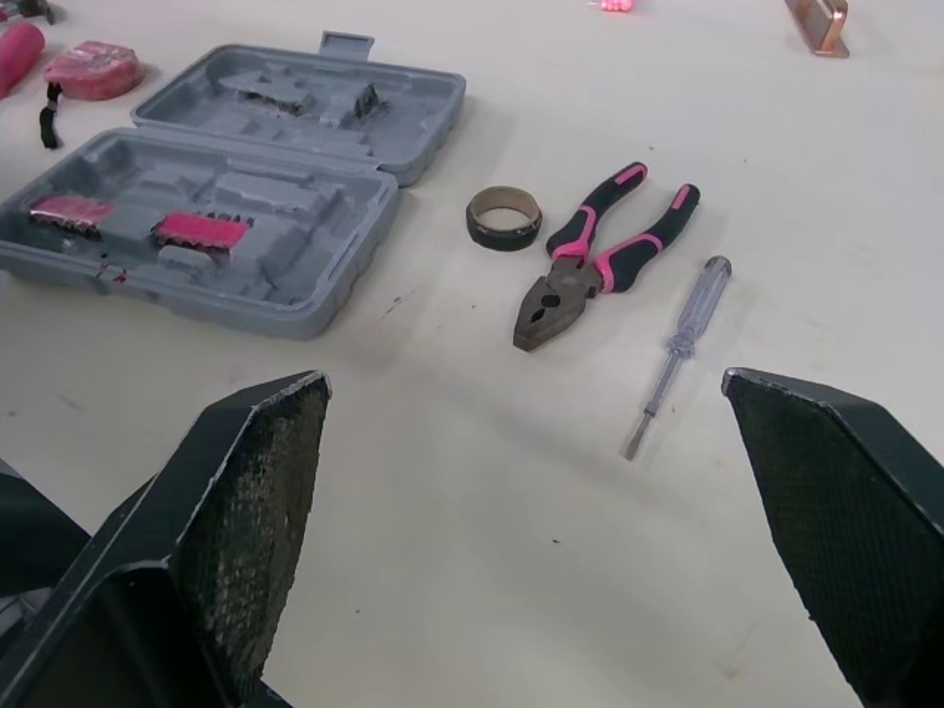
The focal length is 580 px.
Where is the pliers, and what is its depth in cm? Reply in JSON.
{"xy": [555, 301], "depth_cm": 28.1}
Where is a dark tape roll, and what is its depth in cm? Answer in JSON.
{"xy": [496, 198], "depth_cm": 33.9}
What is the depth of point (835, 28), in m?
0.472
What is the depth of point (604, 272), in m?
0.283
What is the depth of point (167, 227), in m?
0.301
